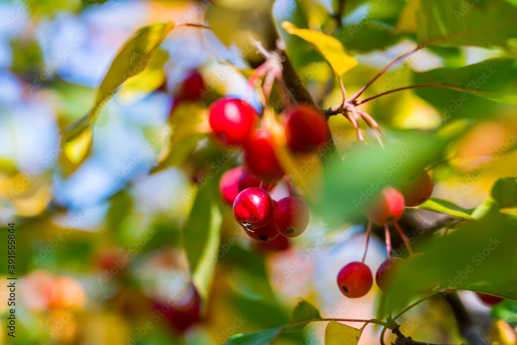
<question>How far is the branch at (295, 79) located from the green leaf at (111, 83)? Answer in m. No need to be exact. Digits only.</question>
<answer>0.06</answer>
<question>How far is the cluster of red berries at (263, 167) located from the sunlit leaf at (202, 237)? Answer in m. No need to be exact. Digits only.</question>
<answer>0.06</answer>
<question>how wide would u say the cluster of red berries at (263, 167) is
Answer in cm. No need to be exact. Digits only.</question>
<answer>3</answer>
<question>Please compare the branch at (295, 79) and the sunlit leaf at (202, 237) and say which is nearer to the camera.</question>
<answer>branch</answer>
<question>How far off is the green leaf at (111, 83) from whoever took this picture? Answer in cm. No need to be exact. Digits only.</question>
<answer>18</answer>
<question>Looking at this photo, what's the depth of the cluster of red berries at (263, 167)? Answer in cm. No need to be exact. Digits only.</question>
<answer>18</answer>
